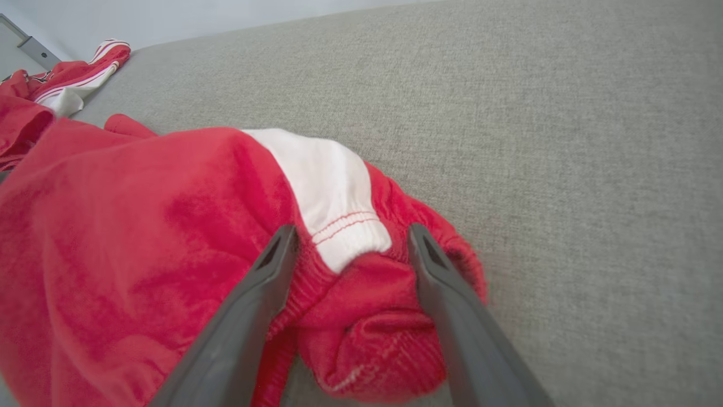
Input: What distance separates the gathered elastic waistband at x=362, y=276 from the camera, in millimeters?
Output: 93mm
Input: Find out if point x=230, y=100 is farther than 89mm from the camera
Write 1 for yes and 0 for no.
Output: 1
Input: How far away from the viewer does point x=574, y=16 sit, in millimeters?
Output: 159mm
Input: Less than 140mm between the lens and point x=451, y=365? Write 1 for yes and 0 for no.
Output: 1
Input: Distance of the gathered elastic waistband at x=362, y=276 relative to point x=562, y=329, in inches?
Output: 2.5in
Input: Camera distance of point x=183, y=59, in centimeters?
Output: 27.5cm
